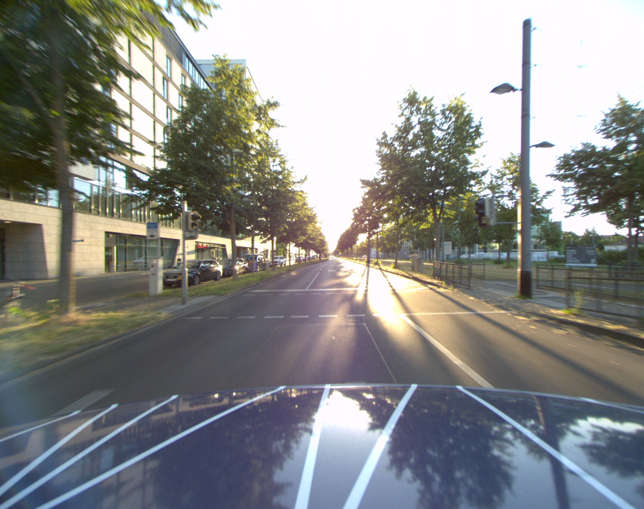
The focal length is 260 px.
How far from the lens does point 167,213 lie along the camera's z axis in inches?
476

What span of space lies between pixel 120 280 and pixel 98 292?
545 centimetres

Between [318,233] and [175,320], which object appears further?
[318,233]

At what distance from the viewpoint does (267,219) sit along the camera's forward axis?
22.4 meters

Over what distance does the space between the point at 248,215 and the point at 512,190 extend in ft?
80.1

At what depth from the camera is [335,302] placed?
29.4 ft

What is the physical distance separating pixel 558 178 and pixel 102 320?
24236 millimetres

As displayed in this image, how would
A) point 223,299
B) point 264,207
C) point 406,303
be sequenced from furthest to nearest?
point 264,207, point 223,299, point 406,303

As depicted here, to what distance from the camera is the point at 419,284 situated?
13.4 m

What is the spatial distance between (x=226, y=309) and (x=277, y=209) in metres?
15.7

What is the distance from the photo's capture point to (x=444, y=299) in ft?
30.1

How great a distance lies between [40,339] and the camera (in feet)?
16.4

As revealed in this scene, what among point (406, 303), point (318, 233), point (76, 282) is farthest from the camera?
point (318, 233)

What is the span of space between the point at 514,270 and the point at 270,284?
20247 millimetres

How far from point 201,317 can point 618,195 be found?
2269 centimetres

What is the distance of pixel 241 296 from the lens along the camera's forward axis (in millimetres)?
11167

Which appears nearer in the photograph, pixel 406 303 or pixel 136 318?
pixel 136 318

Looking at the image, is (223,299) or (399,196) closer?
(223,299)

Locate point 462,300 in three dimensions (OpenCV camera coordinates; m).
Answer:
(5.01, 1.63, 8.90)

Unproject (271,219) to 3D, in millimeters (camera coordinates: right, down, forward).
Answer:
(-4322, -2967, 22190)

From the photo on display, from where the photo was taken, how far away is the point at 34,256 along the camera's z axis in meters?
17.2

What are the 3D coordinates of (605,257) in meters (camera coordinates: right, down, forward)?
(41.10, 0.42, 35.85)

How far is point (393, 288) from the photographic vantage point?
12.4 m
